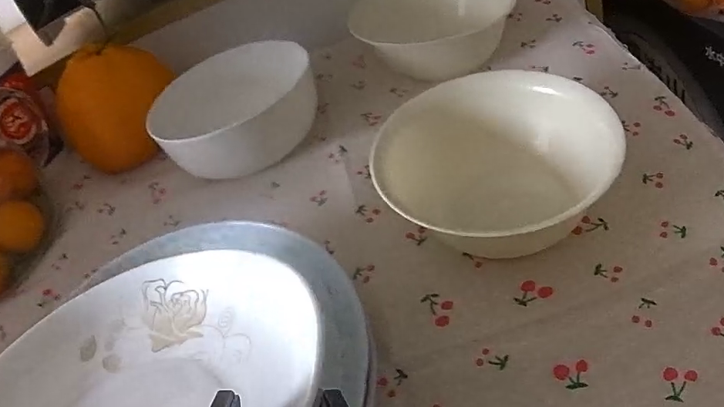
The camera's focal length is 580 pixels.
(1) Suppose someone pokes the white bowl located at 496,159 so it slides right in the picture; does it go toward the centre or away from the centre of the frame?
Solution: away from the centre
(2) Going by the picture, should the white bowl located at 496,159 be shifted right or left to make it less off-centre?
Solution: left
